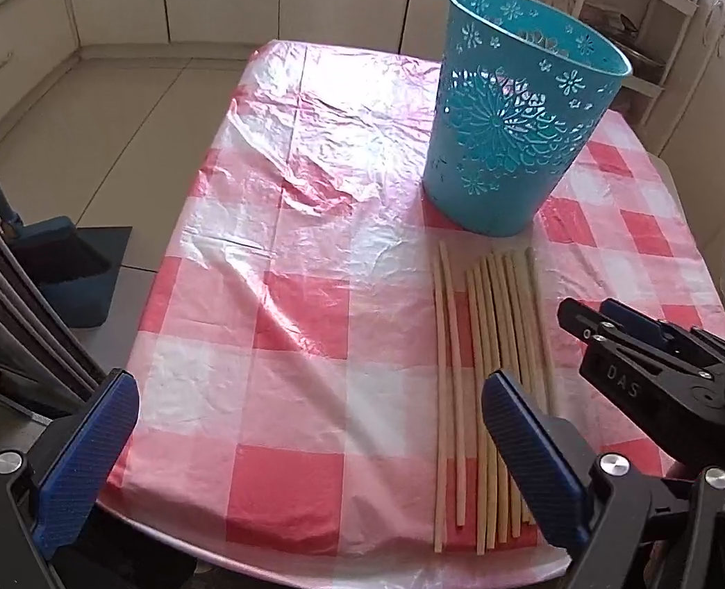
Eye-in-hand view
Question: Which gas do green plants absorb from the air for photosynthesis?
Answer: Green plants absorb carbon dioxide from the air for photosynthesis.

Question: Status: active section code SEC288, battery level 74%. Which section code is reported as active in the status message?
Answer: The active section code is SEC288.

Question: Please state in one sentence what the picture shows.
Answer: The picture shows a teal openwork basket and a group of thin wooden sticks on a table with a red and white checked cover, with black and blue gripper parts in the foreground.

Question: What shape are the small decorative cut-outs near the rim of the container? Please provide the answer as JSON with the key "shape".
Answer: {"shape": "flower"}

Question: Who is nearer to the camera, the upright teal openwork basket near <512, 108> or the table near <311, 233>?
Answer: The upright teal openwork basket

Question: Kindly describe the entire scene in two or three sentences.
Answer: A table with a shiny red and white checked covering stands on a light tiled floor, with pale cabinets behind it. A teal basket with a cut-out pattern stands towards the far side, and several thin wooden sticks lie side by side in front of it. Black gripper parts with blue pads are visible along the lower part of the view.

